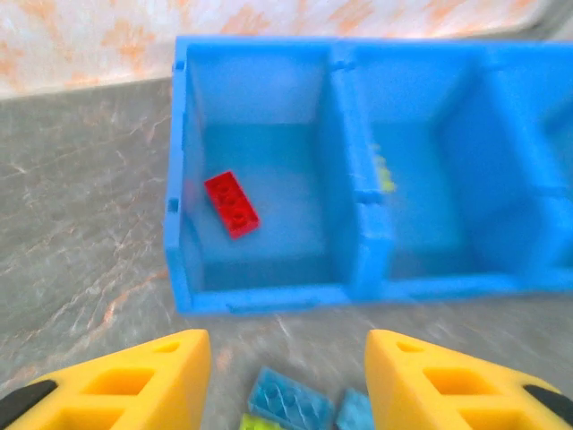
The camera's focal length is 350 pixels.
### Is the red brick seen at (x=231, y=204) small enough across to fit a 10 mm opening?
no

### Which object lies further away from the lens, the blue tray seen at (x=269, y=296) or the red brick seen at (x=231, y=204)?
Checking the blue tray seen at (x=269, y=296) against the red brick seen at (x=231, y=204), the farther from the camera turns out to be the red brick.

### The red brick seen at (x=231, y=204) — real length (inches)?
The longest visible dimension of the red brick seen at (x=231, y=204) is 2.7 in.

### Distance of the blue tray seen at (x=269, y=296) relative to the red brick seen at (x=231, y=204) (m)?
The vector from the red brick seen at (x=231, y=204) to the blue tray seen at (x=269, y=296) has a length of 0.109 m.

